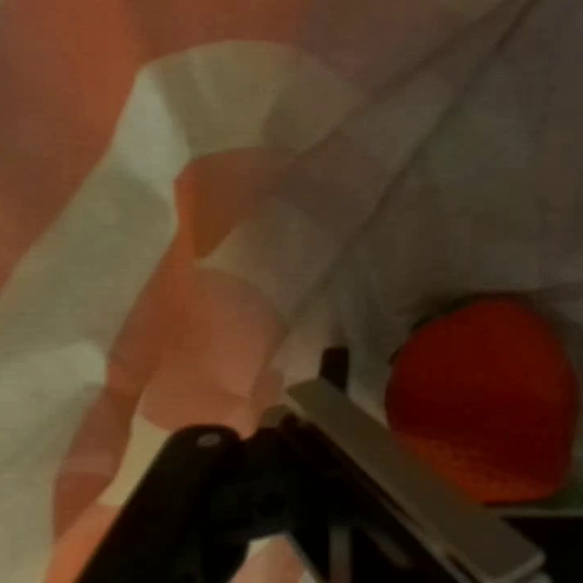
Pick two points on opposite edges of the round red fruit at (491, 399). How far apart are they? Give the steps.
Physical size ≈ 4.6 cm
Edges: (385, 399), (580, 399)
Size in the image = 580 − 385 = 195 px
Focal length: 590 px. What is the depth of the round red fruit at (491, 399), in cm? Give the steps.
Distance = focal length × physical size / size in the image = 590 × 4.6 / 195 = 13.9 cm
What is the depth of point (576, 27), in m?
0.113
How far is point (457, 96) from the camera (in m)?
0.126
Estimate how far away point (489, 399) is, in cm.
13.6
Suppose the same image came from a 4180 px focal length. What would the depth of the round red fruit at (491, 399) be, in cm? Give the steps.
Distance = focal length × physical size / size in the image = 4180 × 4.6 / 195 = 98.6 cm
